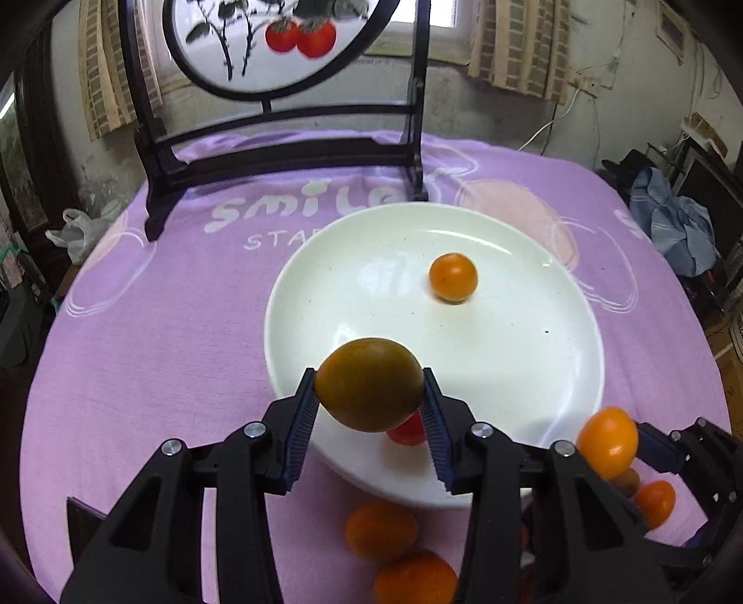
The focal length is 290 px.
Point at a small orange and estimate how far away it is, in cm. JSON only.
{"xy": [380, 529], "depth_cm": 11.1}
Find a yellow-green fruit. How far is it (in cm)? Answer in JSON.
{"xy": [370, 382], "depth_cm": 9.5}
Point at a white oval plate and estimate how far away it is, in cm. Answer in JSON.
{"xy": [519, 351], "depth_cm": 20.1}
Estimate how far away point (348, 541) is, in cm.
11.2
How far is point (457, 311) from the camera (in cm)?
22.3
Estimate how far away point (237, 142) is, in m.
0.39
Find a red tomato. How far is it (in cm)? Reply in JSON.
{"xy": [411, 433], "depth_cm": 14.4}
